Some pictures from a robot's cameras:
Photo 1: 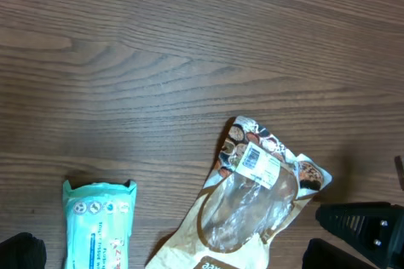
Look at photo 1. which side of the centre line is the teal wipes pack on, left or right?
left
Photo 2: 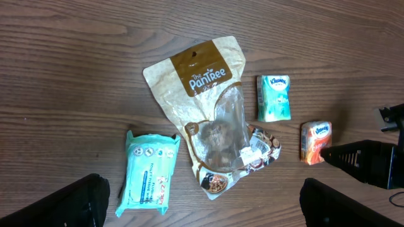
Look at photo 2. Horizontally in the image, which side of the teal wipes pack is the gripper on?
left
